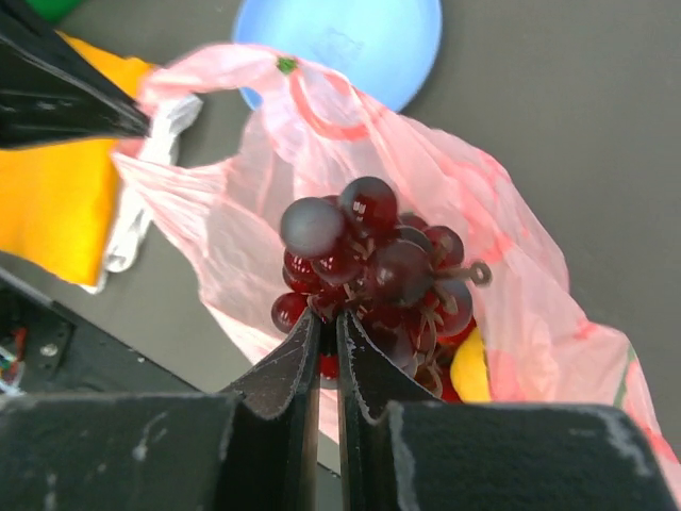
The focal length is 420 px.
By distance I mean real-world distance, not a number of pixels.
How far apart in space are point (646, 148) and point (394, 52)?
229mm

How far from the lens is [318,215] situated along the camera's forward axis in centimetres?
13.5

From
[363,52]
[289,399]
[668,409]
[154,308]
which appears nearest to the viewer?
[289,399]

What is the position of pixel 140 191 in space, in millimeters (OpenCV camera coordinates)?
(-115, -39, 239)

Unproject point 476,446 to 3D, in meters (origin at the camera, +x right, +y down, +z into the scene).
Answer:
(0.010, 0.014, 0.031)

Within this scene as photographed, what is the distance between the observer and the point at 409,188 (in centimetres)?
21.1

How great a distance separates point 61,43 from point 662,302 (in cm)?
43.7

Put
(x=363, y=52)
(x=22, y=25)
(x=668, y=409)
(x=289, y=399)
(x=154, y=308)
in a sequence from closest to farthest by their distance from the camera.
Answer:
1. (x=289, y=399)
2. (x=22, y=25)
3. (x=668, y=409)
4. (x=363, y=52)
5. (x=154, y=308)

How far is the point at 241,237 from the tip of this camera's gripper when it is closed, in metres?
0.10

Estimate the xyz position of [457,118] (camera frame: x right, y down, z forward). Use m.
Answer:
(0.105, -0.126, 0.375)

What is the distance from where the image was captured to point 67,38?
1.549 ft

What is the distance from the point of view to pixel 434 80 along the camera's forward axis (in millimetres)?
382

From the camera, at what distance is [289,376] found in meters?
0.09

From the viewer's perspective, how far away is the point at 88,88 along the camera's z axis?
8.39 inches

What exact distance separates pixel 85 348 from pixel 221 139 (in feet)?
0.93

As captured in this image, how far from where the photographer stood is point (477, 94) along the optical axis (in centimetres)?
37.1

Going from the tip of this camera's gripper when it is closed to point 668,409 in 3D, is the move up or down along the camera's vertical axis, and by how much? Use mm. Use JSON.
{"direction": "down", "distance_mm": 97}

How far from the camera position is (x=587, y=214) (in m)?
0.34

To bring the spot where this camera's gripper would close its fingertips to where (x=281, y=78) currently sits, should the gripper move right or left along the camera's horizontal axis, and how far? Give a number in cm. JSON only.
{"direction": "left", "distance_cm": 2.8}

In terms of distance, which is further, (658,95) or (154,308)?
(154,308)

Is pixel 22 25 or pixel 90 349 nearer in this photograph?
pixel 22 25

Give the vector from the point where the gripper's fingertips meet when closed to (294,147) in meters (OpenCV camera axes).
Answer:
(-0.021, -0.081, 0.078)

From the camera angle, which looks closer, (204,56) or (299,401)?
(299,401)

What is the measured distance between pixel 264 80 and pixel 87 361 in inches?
16.03

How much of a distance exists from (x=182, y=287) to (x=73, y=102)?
0.26 m

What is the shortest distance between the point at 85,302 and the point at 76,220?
104 mm

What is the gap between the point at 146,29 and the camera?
0.47 metres
